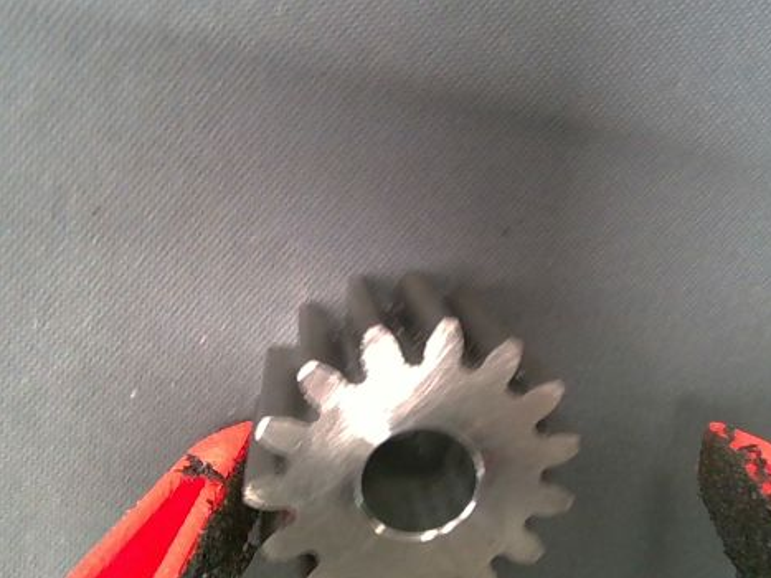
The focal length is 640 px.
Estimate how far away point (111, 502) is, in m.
0.099
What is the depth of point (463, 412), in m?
0.076
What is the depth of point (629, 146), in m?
0.100
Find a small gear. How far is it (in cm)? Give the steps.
Location: (458, 413)
Opposite edges: (284, 516), (541, 420)
Apparent size = √((541 - 284)² + (516 - 420)²) = 274 px
Real size ≈ 3.4 cm
Depth = focal length · real size / apparent size = 640 · 3.4 / 274 = 7.9 cm
